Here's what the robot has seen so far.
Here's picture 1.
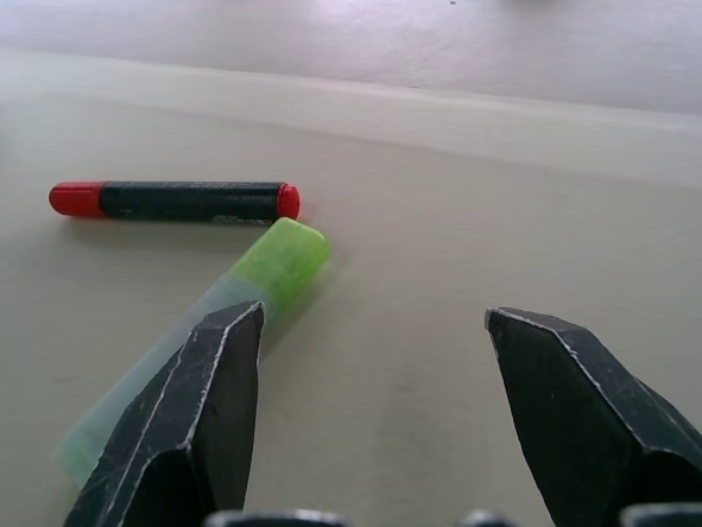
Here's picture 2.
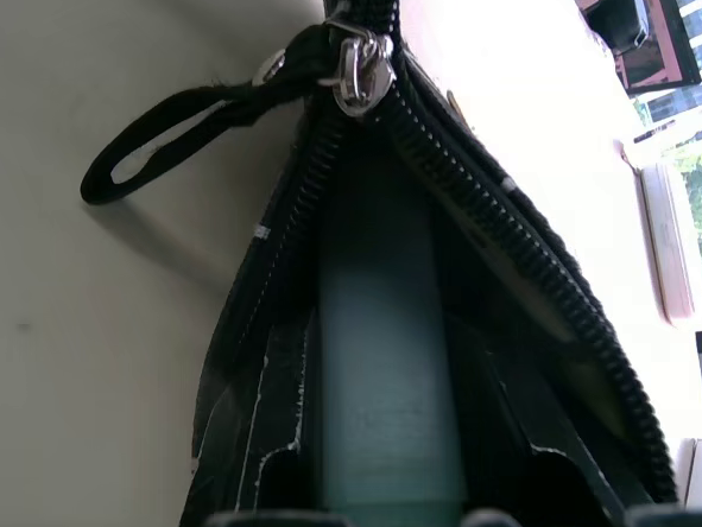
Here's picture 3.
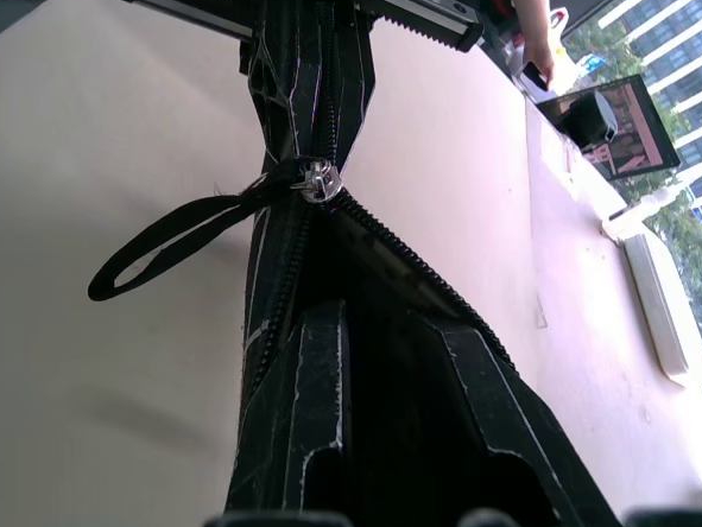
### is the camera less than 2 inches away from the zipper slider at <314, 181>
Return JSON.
{"estimate": false}

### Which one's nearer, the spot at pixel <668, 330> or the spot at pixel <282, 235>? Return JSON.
{"estimate": "spot at pixel <282, 235>"}

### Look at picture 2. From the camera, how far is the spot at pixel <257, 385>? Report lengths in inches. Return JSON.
{"estimate_in": 2.5}

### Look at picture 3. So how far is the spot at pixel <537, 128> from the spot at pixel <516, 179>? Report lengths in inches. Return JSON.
{"estimate_in": 6.4}

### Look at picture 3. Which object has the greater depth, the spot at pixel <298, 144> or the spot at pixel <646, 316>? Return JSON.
{"estimate": "spot at pixel <646, 316>"}

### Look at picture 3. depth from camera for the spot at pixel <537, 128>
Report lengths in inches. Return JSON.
{"estimate_in": 23.8}

